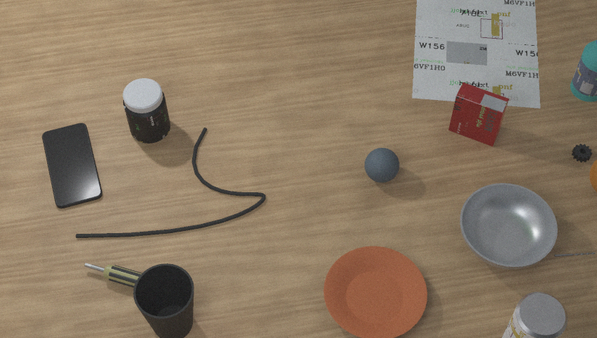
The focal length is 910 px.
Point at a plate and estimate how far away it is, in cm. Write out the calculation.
Position in the image: (375, 292)
Endpoints: (324, 291), (426, 291)
Size in the image = 426 - 324 = 102 px
Physical size ~ 14.6 cm
Distance = focal length * physical size / size in the image = 910 * 14.6 / 102 = 130.3 cm
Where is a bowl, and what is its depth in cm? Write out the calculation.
Position in the image: (508, 226)
Endpoints: (460, 226), (557, 226)
Size in the image = 557 - 460 = 97 px
Physical size ~ 13.9 cm
Distance = focal length * physical size / size in the image = 910 * 13.9 / 97 = 130.4 cm
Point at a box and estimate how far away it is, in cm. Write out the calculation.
Position in the image: (478, 114)
Endpoints: (454, 106), (501, 122)
Size in the image = sqrt((501 - 454)**2 + (122 - 106)**2) = 50 px
Physical size ~ 7.6 cm
Distance = focal length * physical size / size in the image = 910 * 7.6 / 50 = 138.3 cm
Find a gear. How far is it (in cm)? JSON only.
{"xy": [581, 150], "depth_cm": 144.4}
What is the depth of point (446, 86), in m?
1.52
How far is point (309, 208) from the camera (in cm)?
139.4
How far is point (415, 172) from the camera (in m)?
1.43
